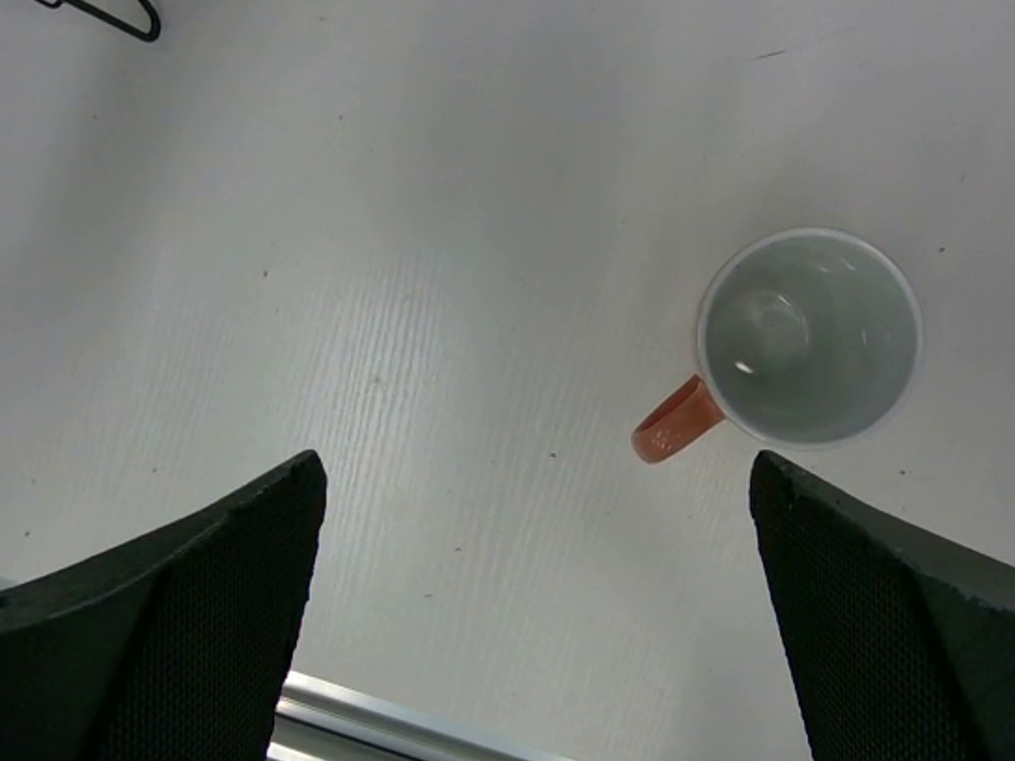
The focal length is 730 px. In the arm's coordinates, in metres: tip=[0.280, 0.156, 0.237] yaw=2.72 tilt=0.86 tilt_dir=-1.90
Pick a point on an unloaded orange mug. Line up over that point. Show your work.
Unloaded orange mug: at (808, 334)
Spot straight below the gripper: (586, 400)
Offset right in the picture ≈ 0.109 m
Offset up in the picture ≈ 0.033 m
Picture right, in the arm's axes = (cos(yaw), sin(yaw)) = (cos(2.72), sin(2.72)) = (-0.912, 0.409)
Picture up, in the arm's axes = (-sin(yaw), cos(yaw)) = (-0.409, -0.912)
Move = offset right * picture right + offset up * picture up = 0.109 * (-0.912, 0.409) + 0.033 * (-0.409, -0.912) = (-0.113, 0.014) m
Target = tip + move = (0.280, 0.156) + (-0.113, 0.014) = (0.167, 0.170) m
Length of the move = sqrt((-0.113)^2 + 0.014^2) = 0.114 m
Lined up before moving (within 0.02 m)? 0.114 >= 0.02, so no
